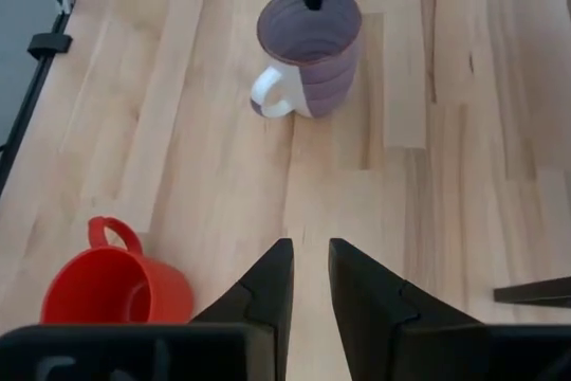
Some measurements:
[request] Does the handle at (270, 78) lie left or right of the jaws?
[reply] In this image, the handle at (270, 78) sits on the gripper's left.
[request] What's the left-right and up-down distance between where the gripper is pointing and the red cup? No need to be exact.
[reply] For a straight-on approach to the red cup, shift the end effector 159 millimetres left and 129 millimetres down.
[request] how far ahead along the gripper direction is the red cup
No need to be exact.
[reply] Along where the gripper points, the separation between its tips and the red cup is 157 millimetres.
